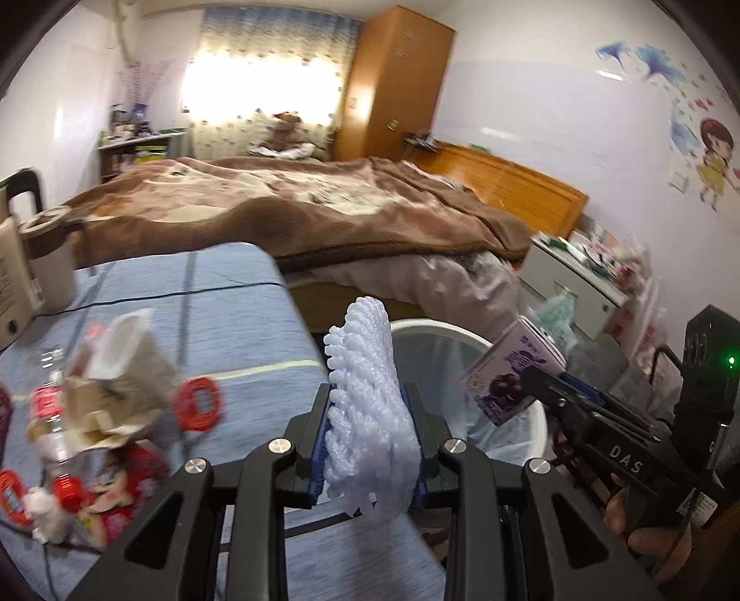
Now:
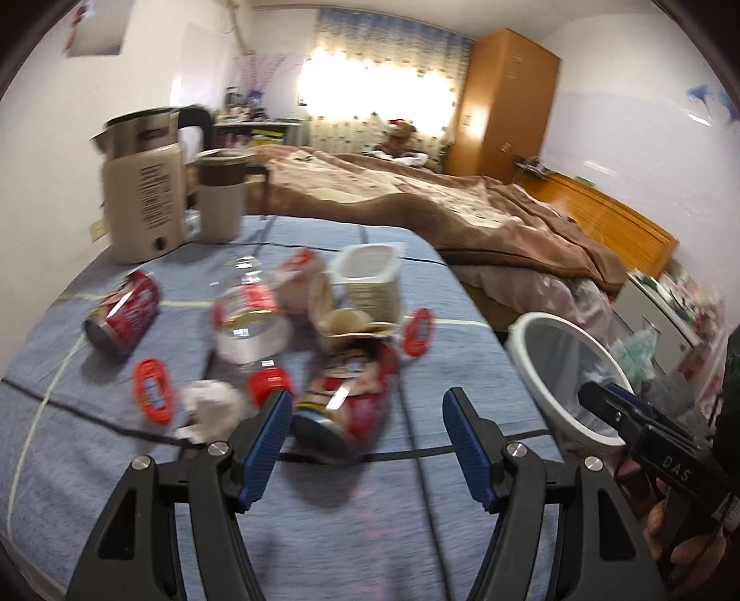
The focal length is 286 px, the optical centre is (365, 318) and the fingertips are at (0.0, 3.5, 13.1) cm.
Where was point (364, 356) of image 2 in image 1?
[115, 463]
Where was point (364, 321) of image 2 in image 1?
[105, 428]
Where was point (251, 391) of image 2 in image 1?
[56, 499]
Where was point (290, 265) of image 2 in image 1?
[84, 344]
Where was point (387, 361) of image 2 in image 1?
[142, 464]
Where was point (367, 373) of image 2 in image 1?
[117, 484]
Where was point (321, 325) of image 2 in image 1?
[79, 433]
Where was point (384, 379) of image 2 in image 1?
[137, 486]
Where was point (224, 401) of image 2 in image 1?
[41, 510]
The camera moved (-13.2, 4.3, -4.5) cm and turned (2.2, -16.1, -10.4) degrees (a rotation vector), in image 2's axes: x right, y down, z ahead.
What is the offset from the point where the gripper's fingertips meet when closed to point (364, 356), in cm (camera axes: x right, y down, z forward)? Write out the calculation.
In image 1: (115, 463)
Lens distortion: too large to triangulate
Depth by eye ≈ 18.7 cm
Right of the camera = (x - centre x) * depth / focal length = (364 - 365) * 18.7 / 286 = -0.1 cm
Down from the camera = (y - centre y) * depth / focal length = (356 - 318) * 18.7 / 286 = 2.5 cm
Offset = (right, down, depth) - fingertips = (-0.1, 2.5, 18.7) - (0.0, 3.5, 13.1) = (-0.1, -1.0, 5.6) cm
Between the fingers? no
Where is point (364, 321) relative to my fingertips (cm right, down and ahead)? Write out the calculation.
In image 1: (105, 428)
Lens distortion: too large to triangulate
Depth by eye ≈ 19.3 cm
Right of the camera = (x - centre x) * depth / focal length = (364 - 365) * 19.3 / 286 = -0.1 cm
Down from the camera = (y - centre y) * depth / focal length = (321 - 318) * 19.3 / 286 = 0.2 cm
Offset = (right, down, depth) - fingertips = (-0.1, 0.2, 19.3) - (0.0, 3.5, 13.1) = (-0.1, -3.3, 6.2) cm
Between the fingers? no
